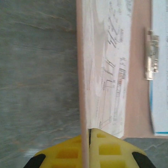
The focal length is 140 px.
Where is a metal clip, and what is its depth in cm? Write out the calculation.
Location: (151, 54)
Edges: (151, 30), (151, 80)
Apparent span = 80 - 30 = 50 px
Real span: about 9.5 cm
Depth = focal length * real span / apparent span = 140 * 9.5 / 50 = 26.6 cm
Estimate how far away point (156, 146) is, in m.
0.25
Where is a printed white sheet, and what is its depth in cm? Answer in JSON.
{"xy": [108, 67], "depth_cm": 23.3}
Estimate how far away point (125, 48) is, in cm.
24.8
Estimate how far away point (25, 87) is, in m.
0.22
